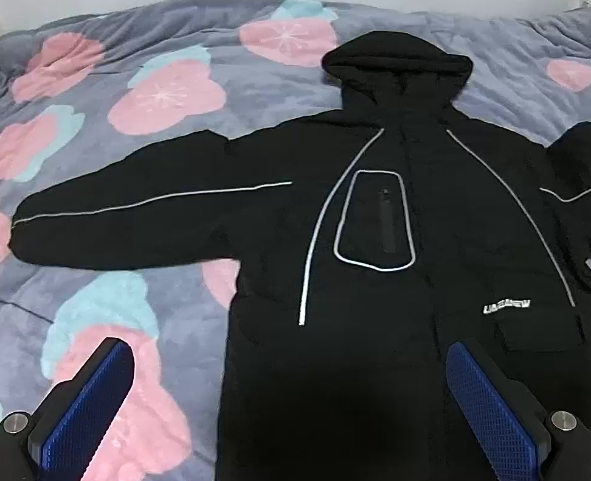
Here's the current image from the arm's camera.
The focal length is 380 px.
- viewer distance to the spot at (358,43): 67.4cm.
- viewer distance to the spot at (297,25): 75.7cm.
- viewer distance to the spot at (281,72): 69.5cm.
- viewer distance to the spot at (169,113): 63.6cm.
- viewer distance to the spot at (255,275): 45.2cm.
